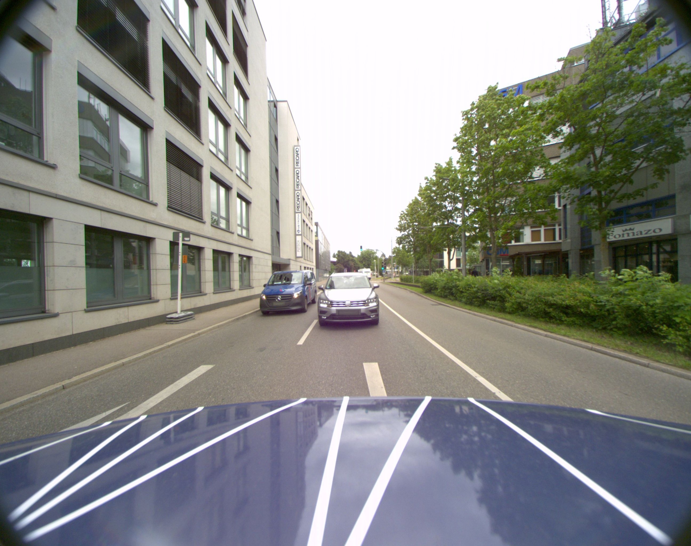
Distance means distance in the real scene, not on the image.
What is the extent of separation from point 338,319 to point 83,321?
599cm

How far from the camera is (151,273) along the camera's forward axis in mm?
7721

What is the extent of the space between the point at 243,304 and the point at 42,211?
959 centimetres

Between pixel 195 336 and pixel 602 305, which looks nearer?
pixel 602 305

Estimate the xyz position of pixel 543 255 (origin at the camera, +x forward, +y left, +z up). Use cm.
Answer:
(2279, -1851, 195)

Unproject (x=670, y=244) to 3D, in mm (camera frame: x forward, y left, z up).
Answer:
(13850, -18467, 1753)

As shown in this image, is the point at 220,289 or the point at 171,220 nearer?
the point at 171,220

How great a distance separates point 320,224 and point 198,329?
5122cm

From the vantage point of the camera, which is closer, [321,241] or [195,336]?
[195,336]

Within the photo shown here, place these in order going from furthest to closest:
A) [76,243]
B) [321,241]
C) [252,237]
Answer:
[321,241], [252,237], [76,243]

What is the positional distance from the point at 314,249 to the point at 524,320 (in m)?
39.9

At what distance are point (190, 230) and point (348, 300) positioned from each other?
286 inches

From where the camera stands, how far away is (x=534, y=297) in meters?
6.76

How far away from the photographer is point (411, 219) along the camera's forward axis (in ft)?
121

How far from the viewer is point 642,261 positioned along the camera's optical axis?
17.8 metres

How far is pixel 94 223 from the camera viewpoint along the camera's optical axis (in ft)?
19.4

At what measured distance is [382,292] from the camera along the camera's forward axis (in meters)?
21.8

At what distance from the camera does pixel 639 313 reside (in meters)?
4.51

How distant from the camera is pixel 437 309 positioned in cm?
1170

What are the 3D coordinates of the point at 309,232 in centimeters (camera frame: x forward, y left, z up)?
(3986, 620, 711)

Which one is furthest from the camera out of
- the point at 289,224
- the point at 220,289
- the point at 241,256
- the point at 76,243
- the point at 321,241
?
the point at 321,241

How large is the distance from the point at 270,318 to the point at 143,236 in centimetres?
495

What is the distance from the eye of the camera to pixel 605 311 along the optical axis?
5287mm
